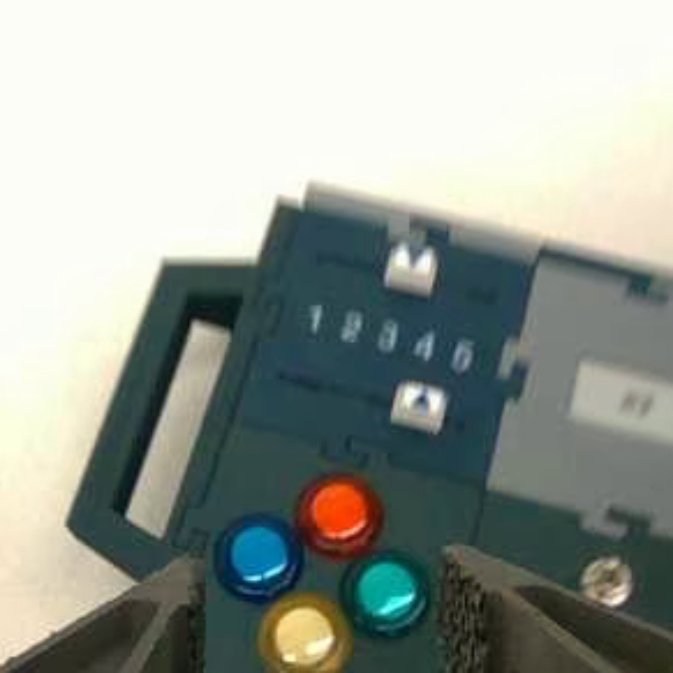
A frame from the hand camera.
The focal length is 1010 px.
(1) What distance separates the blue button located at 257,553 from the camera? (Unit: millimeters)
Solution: about 365 mm
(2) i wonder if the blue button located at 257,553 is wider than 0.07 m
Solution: no
